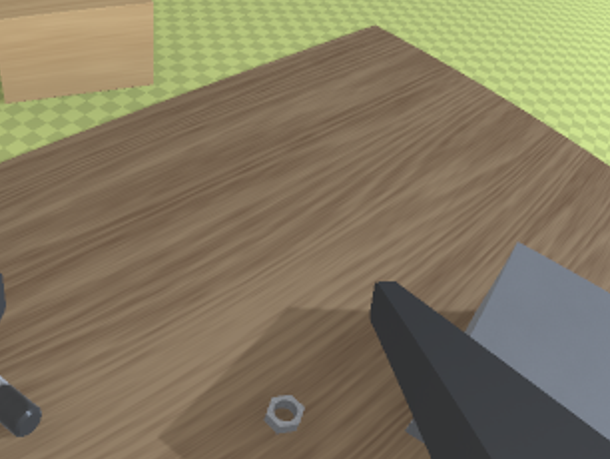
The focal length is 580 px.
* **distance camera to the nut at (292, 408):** 16.4 cm
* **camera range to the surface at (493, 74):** 33.5 cm
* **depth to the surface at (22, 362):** 15.8 cm
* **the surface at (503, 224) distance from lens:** 23.8 cm
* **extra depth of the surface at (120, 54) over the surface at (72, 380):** 9.5 cm
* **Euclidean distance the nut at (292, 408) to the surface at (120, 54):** 18.0 cm
